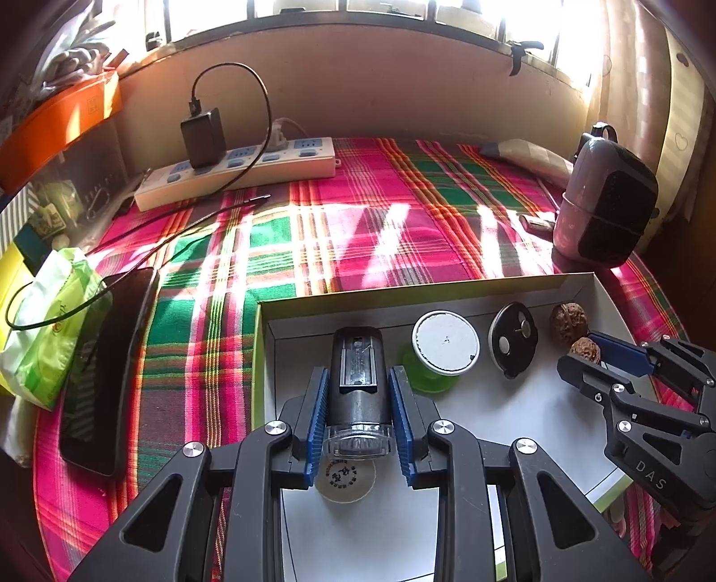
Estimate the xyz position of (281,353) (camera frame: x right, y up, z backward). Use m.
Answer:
(-0.043, -0.028, -0.149)

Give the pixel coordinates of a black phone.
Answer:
[108, 358]

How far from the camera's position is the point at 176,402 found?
0.128 m

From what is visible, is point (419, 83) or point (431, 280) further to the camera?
point (419, 83)

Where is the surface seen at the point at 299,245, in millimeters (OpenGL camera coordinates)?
(-45, 45, -206)

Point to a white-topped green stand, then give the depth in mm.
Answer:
(442,344), 121 mm

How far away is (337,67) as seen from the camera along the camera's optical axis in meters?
0.301

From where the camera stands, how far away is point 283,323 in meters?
0.143

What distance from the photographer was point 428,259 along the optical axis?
0.204m

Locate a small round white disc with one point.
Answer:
(343, 480)

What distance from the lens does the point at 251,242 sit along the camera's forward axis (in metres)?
0.209

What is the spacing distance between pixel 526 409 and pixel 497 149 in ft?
1.302

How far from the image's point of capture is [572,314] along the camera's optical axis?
0.143m

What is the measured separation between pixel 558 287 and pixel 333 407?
17.3cm

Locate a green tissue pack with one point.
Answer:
(46, 359)

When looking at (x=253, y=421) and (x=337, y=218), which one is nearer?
(x=253, y=421)

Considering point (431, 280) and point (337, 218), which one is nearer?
point (431, 280)

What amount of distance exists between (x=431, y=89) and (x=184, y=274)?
0.442 meters

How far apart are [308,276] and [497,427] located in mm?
153

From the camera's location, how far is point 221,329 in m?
0.159

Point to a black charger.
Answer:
(203,139)

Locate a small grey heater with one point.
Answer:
[603,210]

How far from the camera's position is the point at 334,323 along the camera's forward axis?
0.492 ft
